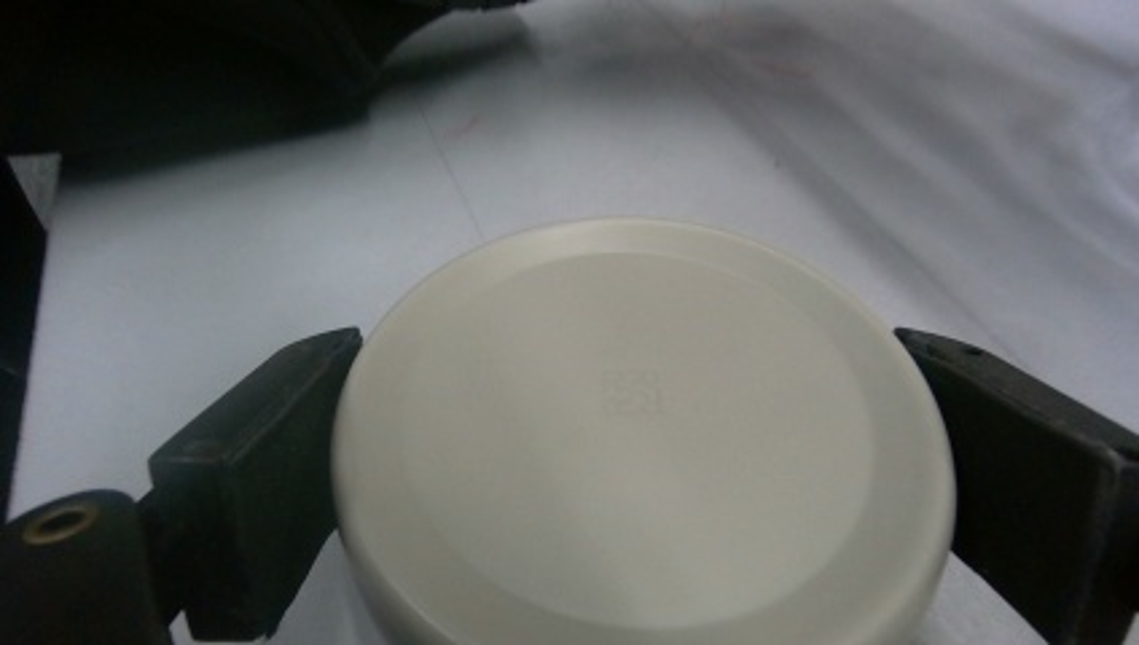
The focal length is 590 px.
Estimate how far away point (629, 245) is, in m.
0.091
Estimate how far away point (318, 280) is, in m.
0.144
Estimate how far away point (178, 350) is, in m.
0.134
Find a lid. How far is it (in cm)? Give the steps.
Pixel: (643, 450)
Edges: (337, 432), (941, 432)
Size in the image = 941 - 337 = 604 px
Actual size ~ 7.3 cm
Depth = focal length * actual size / size in the image = 590 * 7.3 / 604 = 7.1 cm
